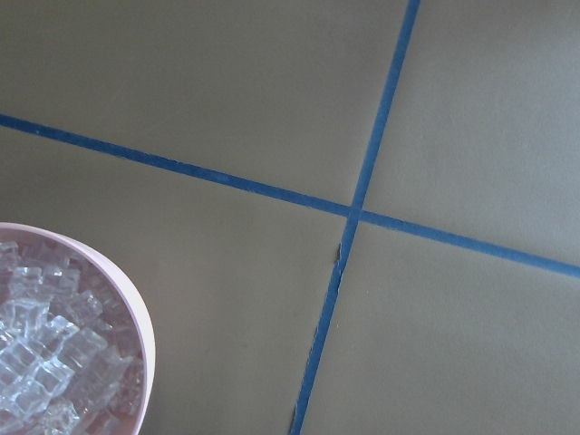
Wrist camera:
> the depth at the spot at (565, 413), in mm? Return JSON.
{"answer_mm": 375}
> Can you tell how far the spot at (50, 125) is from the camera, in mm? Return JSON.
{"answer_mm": 369}
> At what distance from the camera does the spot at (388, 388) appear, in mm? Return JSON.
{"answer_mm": 373}
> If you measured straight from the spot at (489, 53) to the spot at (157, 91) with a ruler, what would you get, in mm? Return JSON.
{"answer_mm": 297}
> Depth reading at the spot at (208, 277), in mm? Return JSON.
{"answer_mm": 371}
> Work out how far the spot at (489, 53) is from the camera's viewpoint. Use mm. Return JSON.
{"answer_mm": 372}
